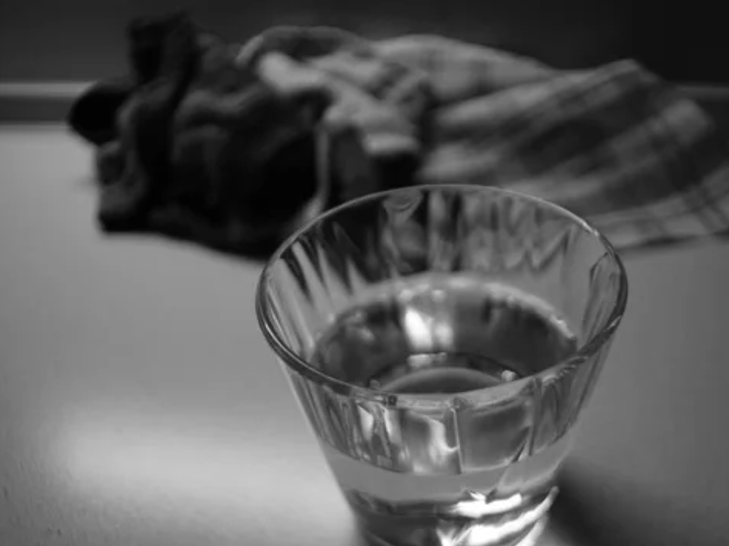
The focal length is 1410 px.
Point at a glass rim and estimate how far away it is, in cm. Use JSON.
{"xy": [429, 399], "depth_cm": 31.9}
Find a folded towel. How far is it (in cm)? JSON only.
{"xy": [396, 133], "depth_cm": 50.0}
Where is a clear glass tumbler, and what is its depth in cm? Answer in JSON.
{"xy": [445, 362], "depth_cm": 39.9}
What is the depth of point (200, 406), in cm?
41.5
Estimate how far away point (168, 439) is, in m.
0.403
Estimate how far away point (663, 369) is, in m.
0.422
